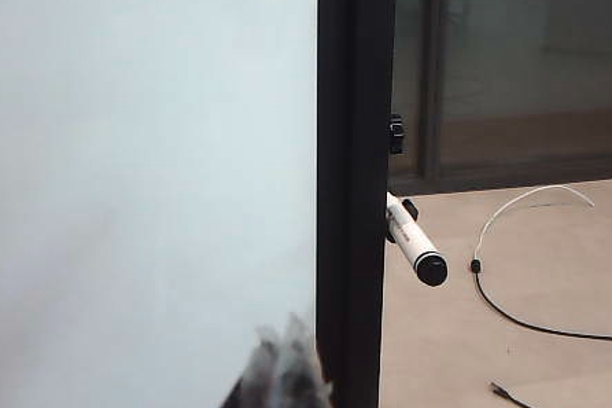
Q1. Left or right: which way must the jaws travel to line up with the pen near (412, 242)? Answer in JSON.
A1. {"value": "right"}

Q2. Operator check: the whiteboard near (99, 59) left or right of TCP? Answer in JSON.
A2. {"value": "left"}

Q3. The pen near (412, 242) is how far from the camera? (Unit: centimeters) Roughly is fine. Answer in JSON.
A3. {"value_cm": 31}

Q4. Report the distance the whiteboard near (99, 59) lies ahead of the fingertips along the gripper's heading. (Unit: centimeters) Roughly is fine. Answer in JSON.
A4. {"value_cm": 20}

